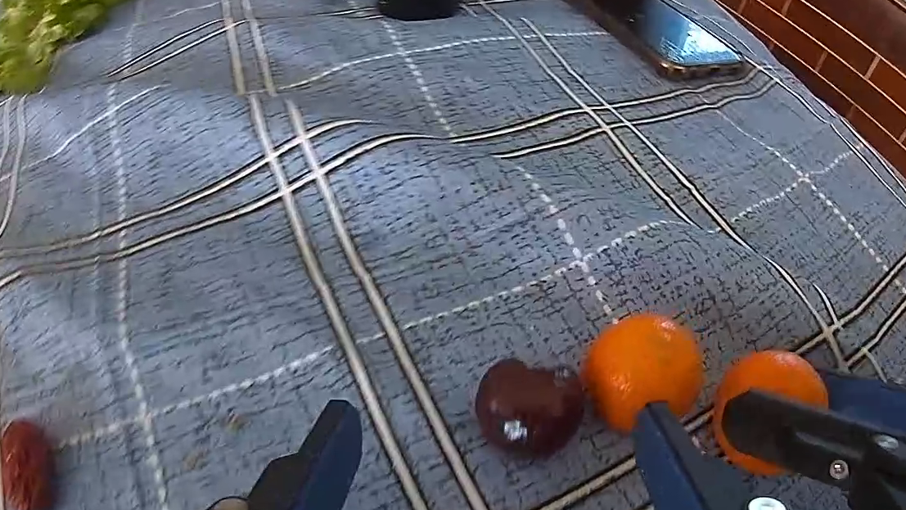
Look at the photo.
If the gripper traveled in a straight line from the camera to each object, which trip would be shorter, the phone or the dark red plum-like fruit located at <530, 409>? the dark red plum-like fruit
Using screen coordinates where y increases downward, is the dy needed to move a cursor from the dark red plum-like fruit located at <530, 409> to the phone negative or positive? negative
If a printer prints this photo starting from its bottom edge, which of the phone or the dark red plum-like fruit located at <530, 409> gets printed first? the dark red plum-like fruit
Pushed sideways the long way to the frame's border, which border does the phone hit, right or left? left
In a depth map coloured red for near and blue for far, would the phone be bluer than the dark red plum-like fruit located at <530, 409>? yes
